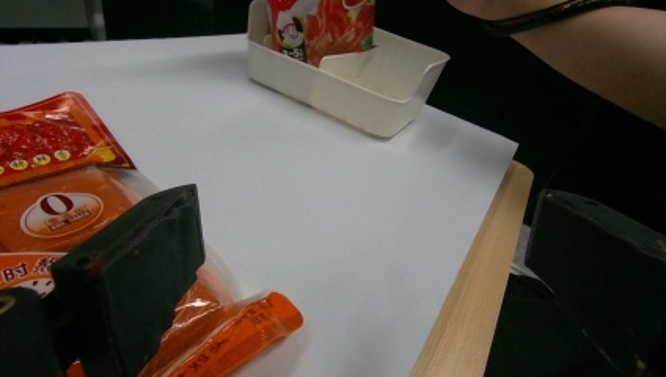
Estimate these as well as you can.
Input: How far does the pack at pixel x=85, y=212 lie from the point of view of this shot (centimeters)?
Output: 18.0 cm
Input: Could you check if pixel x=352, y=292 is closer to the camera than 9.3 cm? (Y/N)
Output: N
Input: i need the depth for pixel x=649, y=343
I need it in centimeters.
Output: 6.1 cm
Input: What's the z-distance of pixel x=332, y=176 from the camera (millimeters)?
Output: 312 mm
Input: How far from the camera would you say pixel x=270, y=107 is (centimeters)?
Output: 39.9 cm
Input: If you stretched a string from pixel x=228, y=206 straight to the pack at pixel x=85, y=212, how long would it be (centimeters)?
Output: 8.6 cm
